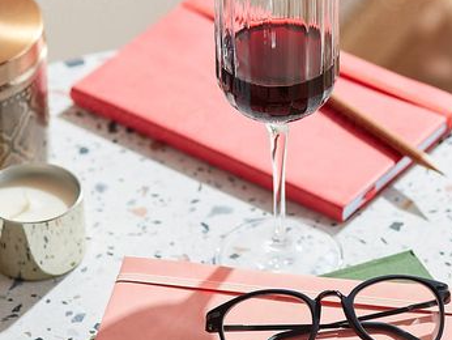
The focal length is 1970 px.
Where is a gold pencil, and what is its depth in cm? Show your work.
Pixel: (382, 132)
Endpoints: (329, 97), (443, 174)
Apparent size = sqrt((443 - 329)^2 + (174 - 97)^2) = 138 px
Real size ≈ 9.0 cm
Depth = focal length * real size / apparent size = 1970 * 9.0 / 138 = 128.5 cm
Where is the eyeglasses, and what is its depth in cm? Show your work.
Pixel: (305, 321)
Endpoints: (205, 328), (443, 310)
Apparent size = sqrt((443 - 205)^2 + (328 - 310)^2) = 239 px
Real size ≈ 13.5 cm
Depth = focal length * real size / apparent size = 1970 * 13.5 / 239 = 111.3 cm
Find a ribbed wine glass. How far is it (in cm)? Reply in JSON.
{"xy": [277, 68], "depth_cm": 112.8}
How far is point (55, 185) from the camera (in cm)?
121.4
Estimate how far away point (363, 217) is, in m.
1.252
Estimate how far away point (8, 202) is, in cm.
119.7
